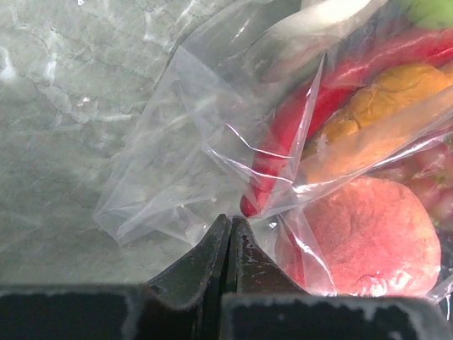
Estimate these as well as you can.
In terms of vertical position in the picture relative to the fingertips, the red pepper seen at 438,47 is further up.
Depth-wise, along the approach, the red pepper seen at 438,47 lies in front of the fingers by 6 centimetres.
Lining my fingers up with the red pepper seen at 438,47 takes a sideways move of 9 centimetres to the right.
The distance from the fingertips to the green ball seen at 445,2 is 13 centimetres.
